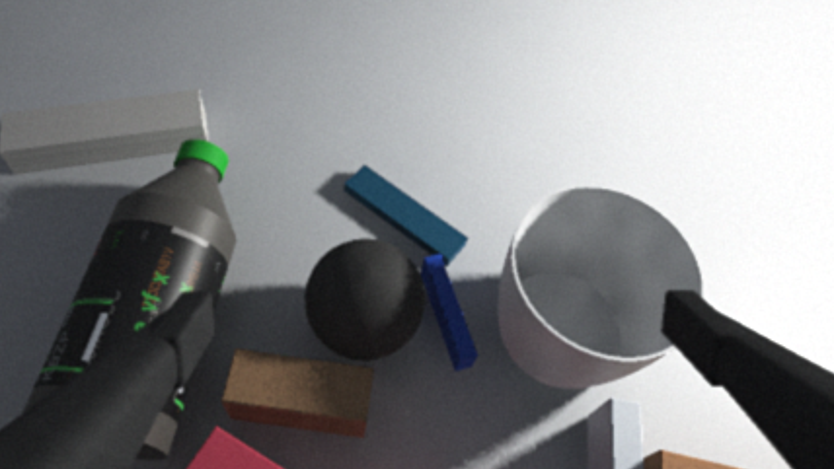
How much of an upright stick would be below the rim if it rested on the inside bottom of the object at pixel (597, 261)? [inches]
Around 3.2 in
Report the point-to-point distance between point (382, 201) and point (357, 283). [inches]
Around 4.0 in
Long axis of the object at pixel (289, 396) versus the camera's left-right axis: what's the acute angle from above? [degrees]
Around 6 deg
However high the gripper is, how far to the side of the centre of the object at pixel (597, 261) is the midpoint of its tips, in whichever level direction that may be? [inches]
Around 5.8 in
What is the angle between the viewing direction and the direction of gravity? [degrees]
Around 30 deg
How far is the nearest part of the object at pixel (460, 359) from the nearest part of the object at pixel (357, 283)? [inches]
Around 0.4 in
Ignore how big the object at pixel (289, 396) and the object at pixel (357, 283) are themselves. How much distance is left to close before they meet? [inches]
Around 0.2 in
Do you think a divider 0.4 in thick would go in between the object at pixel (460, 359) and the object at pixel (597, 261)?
Yes
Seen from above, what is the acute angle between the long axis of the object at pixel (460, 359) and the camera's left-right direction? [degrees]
Around 72 deg
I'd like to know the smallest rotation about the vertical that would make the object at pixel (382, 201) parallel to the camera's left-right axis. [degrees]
Around 38 deg
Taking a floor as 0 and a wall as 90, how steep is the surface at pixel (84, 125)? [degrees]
Around 0 deg
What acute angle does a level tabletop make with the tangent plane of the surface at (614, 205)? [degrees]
Around 88 deg
